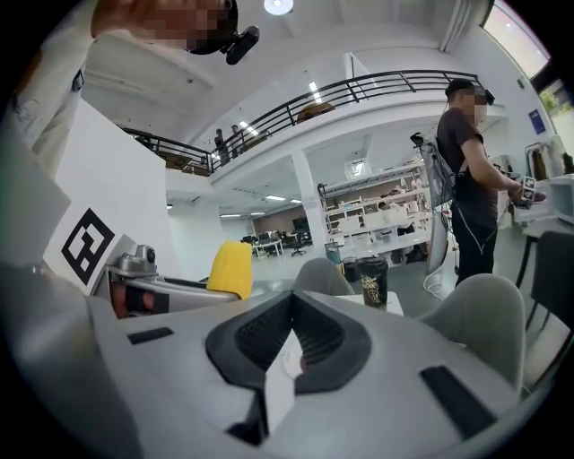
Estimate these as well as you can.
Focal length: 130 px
camera distance difference the spot at (371, 194) vs the spot at (180, 220) (metres) ... 2.4
the spot at (340, 280) camera distance (metres) ... 0.8
depth reading for the spot at (181, 133) (metres) ... 3.7
sensor-to-spot at (258, 226) distance (metres) ... 6.8
farther from lens, the spot at (195, 219) or the spot at (278, 283) ... spot at (195, 219)
